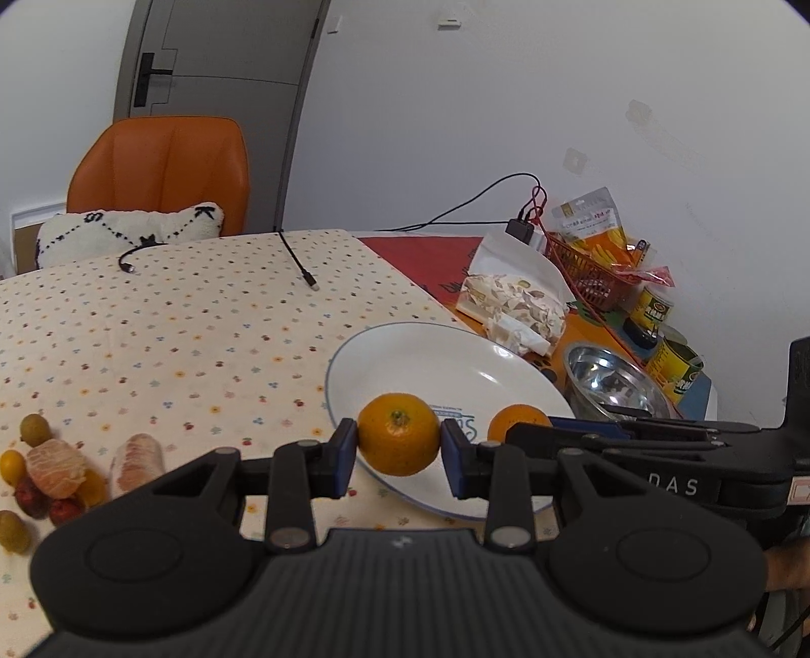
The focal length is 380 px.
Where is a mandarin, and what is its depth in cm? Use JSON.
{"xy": [399, 436], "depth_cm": 14.7}
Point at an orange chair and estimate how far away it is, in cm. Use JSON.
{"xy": [162, 172], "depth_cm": 70.7}
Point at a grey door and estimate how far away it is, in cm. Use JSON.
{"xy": [218, 101], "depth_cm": 124.8}
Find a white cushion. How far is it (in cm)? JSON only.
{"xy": [127, 233], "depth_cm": 62.9}
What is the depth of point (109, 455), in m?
0.189
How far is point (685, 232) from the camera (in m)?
0.595
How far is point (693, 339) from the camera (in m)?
0.626
